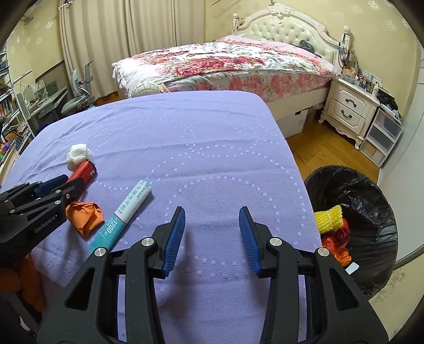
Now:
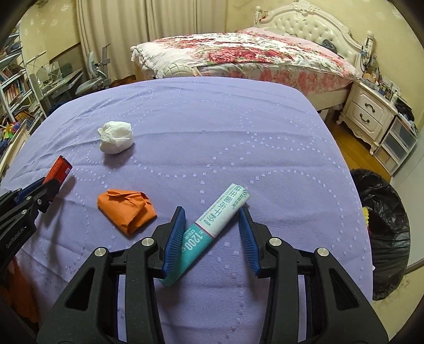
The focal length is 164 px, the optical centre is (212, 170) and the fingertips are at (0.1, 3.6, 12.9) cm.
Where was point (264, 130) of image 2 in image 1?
[204, 139]
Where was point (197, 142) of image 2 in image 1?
[142, 158]
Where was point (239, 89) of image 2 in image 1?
[192, 102]
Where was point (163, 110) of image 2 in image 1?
[121, 130]
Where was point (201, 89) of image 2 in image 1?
[157, 106]
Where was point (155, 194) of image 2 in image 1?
[105, 204]
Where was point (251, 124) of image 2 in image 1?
[193, 136]
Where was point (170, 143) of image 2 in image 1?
[121, 161]
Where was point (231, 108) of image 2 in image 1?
[179, 122]
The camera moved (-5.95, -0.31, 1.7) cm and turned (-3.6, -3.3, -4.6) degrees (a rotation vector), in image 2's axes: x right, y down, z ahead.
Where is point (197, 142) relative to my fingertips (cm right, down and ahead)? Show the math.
Match in image 1: (142, 158)
Lens distortion: too large to triangulate
Estimated depth ≈ 18.0 cm
Right of the camera = (x - centre x) · depth / focal length = (197 - 212) · 18.0 / 164 = -1.6 cm
Down from the camera = (y - centre y) · depth / focal length = (142 - 170) · 18.0 / 164 = -3.1 cm
Offset = (right, down, depth) - fingertips = (-1.6, -3.1, 18.0) - (0.1, 3.6, 12.9) = (-1.7, -6.7, 5.1) cm
Between the fingers? no
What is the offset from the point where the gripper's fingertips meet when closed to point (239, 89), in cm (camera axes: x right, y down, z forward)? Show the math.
Match in image 1: (192, 102)
Lens distortion: too large to triangulate
Estimated depth ≈ 27.2 cm
Right of the camera ≈ 5.0 cm
Down from the camera ≈ -15.0 cm
Offset = (right, down, depth) - fingertips = (5.0, -15.0, 27.2) - (0.1, 3.6, 12.9) = (4.9, -18.6, 14.3) cm
Between the fingers? no
